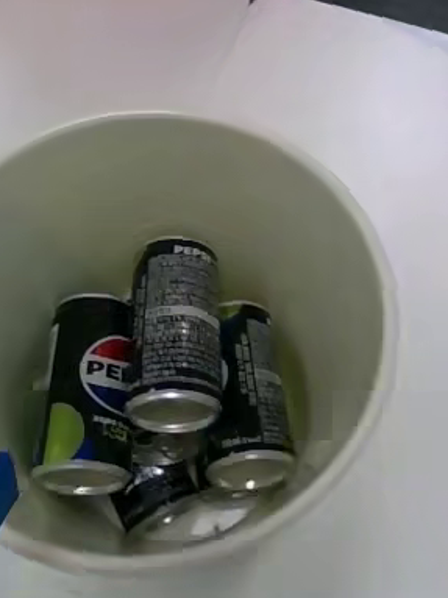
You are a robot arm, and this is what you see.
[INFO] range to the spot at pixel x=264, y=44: 64 centimeters
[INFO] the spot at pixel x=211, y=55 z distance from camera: 63 centimeters
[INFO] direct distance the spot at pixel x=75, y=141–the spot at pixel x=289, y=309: 16 centimeters
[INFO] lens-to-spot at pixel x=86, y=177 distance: 32 centimeters
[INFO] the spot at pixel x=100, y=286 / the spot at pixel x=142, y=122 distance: 12 centimeters
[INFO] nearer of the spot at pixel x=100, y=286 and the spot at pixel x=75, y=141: the spot at pixel x=75, y=141
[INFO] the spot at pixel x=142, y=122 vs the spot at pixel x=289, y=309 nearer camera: the spot at pixel x=142, y=122
